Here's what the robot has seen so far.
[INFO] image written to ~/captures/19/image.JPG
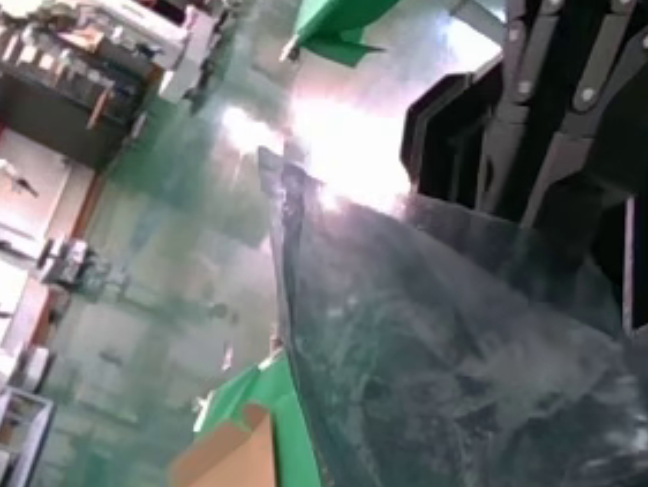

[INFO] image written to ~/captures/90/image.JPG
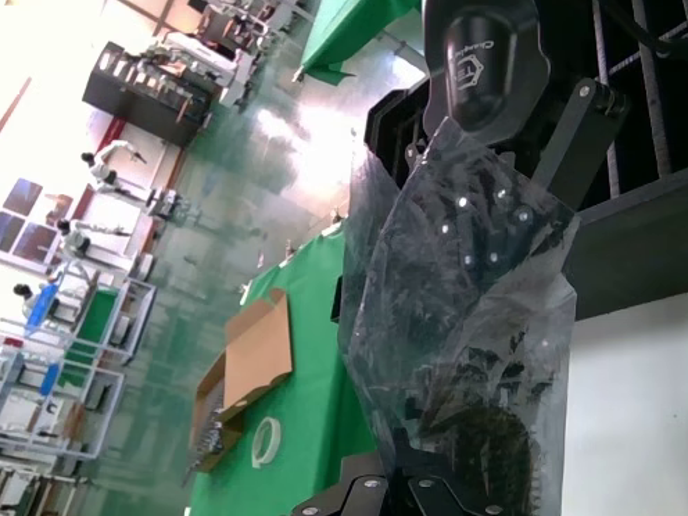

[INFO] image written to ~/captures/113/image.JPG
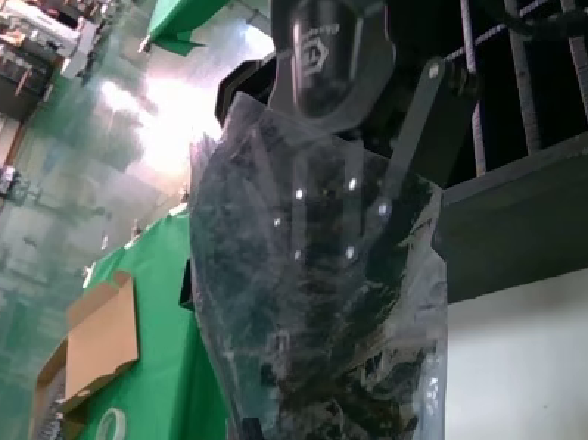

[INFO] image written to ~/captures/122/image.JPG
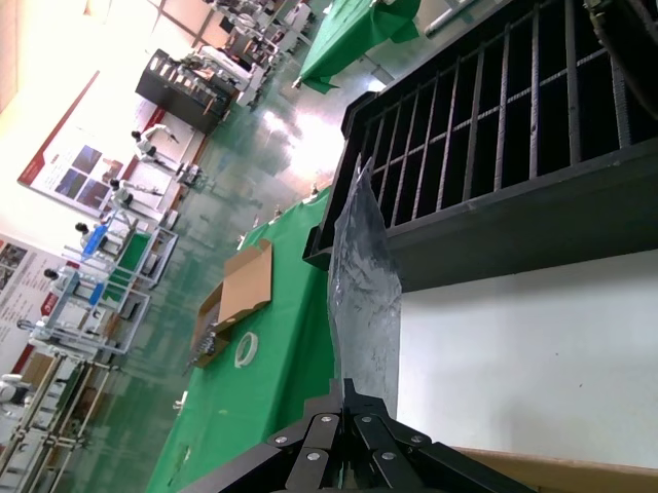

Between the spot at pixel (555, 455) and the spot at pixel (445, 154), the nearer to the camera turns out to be the spot at pixel (555, 455).
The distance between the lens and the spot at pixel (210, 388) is 1.14 m.
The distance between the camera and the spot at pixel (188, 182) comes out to 7.22 m.
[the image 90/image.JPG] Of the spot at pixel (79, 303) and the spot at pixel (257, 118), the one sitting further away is the spot at pixel (79, 303).
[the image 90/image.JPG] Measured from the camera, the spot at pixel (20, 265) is 6.79 m away.
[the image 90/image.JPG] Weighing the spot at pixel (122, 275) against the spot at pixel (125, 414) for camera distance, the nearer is the spot at pixel (125, 414).
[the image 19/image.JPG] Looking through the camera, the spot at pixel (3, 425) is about 6.73 m away.
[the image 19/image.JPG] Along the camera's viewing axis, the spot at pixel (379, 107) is 3.50 m out.
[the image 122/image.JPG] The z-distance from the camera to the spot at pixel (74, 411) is 5.60 m.
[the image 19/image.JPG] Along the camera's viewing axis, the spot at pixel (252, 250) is 4.25 m out.
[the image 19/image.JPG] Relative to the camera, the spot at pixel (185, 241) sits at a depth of 5.37 m.
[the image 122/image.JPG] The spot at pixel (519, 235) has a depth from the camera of 0.42 m.
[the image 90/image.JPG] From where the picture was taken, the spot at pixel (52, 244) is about 6.99 m away.
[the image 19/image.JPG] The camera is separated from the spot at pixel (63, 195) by 7.87 m.
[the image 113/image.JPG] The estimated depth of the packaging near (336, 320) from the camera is 0.16 m.
